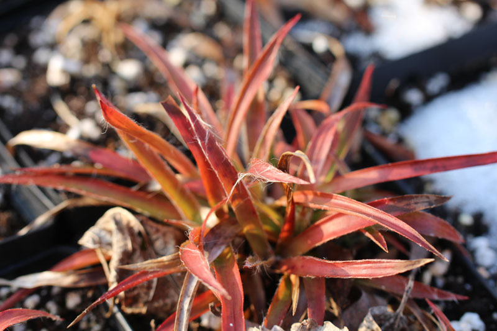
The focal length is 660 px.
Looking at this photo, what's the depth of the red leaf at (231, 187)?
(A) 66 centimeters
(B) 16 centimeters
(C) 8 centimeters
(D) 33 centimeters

(B) 16 centimeters

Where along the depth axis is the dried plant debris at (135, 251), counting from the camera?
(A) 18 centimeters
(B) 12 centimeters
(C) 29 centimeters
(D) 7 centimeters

(A) 18 centimeters

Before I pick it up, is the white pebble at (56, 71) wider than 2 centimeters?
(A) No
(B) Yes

(A) No

